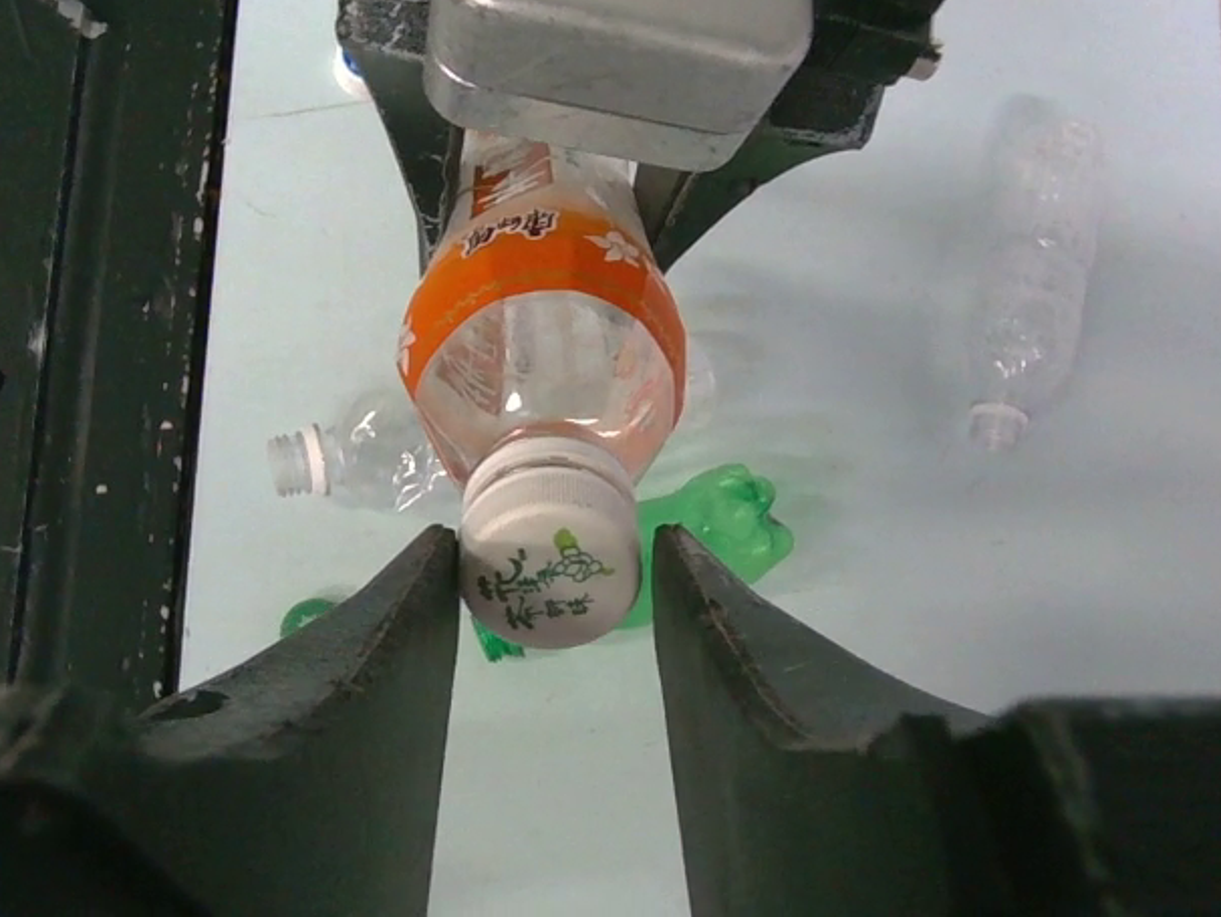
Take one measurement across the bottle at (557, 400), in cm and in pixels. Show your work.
True size ≈ 5.8 cm
Edges: (397, 363), (672, 428)
Apparent size = √((672 - 397)² + (428 - 363)²) = 283 px
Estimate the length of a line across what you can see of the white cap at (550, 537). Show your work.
True size ≈ 3.5 cm
Edges: (550, 438), (550, 647)
Apparent size = 647 - 438 = 209 px
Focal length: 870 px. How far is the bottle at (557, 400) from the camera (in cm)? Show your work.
Distance from the camera = focal length · true size / apparent size = 870 · 5.8 / 283 = 17.8 cm
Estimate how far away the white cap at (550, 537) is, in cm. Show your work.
Distance from the camera = focal length · true size / apparent size = 870 · 3.5 / 209 = 14.6 cm
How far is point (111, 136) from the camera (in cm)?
39.8
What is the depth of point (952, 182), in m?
0.558
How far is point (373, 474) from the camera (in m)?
0.381
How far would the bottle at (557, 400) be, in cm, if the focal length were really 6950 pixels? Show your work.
Distance from the camera = focal length · true size / apparent size = 6950 · 5.8 / 283 = 142.4 cm
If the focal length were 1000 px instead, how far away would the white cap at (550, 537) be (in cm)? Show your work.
Distance from the camera = focal length · true size / apparent size = 1000 · 3.5 / 209 = 16.7 cm
